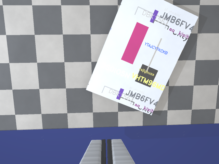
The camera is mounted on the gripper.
i need the depth for the spot at (204, 142)
A rough figure will do. It's about 1430 mm away.
What depth would a depth sensor at the camera report for the spot at (188, 126)? A rough figure will do. Around 1398 mm.
Checking: how far is the spot at (156, 110) from my camera right now? A rough figure will do. Maybe 442 mm.
what depth is the spot at (17, 26) at
A rough figure will do. It's about 390 mm away.
How long would a straight line from the spot at (7, 66) to the spot at (159, 146) be? A rough figure will do. ~1298 mm
the depth at the spot at (159, 146)? A rough figure will do. Approximately 1417 mm.
